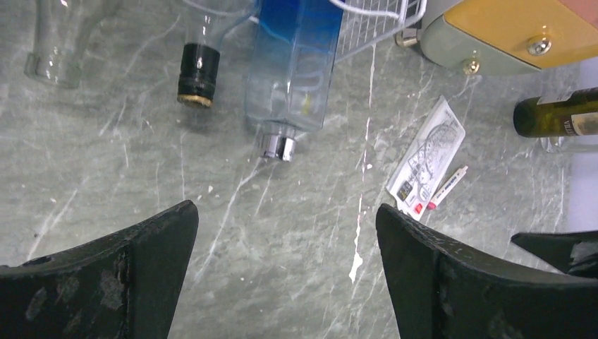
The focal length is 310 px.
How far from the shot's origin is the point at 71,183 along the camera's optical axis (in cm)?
25.0

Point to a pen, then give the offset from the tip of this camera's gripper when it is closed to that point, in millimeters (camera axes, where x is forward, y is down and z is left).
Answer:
(448, 186), offset (315, 6, -236)

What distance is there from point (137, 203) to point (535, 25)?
0.43 metres

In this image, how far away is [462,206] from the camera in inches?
19.44

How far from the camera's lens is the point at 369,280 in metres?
0.40

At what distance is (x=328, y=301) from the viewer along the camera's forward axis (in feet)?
1.23

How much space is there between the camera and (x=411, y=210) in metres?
0.43

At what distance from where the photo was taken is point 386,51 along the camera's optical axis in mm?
408

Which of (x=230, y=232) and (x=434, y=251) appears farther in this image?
(x=230, y=232)

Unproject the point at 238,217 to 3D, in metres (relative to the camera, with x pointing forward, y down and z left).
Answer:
(0.319, 0.048, 0.062)

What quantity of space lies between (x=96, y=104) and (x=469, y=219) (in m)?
0.54

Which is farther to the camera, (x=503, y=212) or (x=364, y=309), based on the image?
(x=503, y=212)

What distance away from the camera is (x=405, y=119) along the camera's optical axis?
0.43 m

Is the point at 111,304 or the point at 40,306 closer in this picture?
the point at 40,306

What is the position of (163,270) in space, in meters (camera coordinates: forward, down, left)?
(0.113, 0.037, 0.050)

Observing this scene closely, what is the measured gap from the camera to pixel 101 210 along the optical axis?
261 mm

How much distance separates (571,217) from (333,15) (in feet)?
2.45

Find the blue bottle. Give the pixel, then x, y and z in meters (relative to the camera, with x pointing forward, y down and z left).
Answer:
(293, 70), at (0.273, -0.090, 0.005)

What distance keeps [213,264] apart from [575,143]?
0.75 metres

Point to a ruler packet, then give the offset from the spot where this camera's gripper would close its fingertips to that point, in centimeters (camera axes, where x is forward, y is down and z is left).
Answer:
(426, 159), offset (29.6, -3.5, -19.5)
